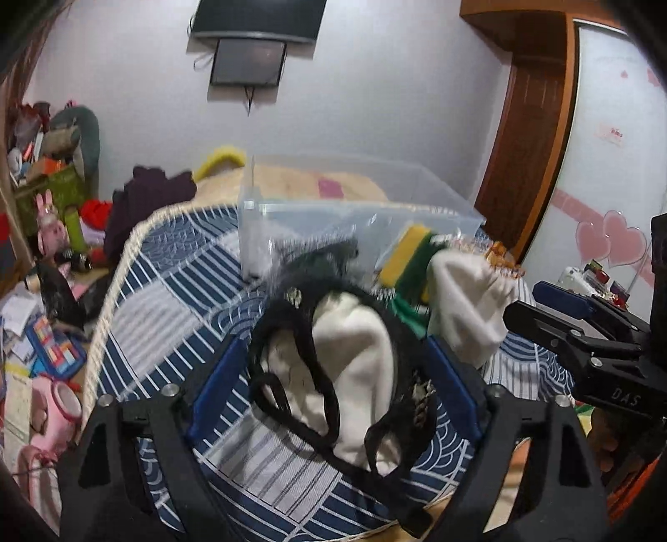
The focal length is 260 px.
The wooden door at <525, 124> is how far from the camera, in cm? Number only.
144.3
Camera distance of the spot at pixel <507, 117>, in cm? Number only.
159.7
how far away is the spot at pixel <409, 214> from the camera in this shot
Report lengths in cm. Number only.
21.7
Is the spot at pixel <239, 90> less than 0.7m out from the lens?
No.
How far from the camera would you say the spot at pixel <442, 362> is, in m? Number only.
0.088
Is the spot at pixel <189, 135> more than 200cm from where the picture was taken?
No.
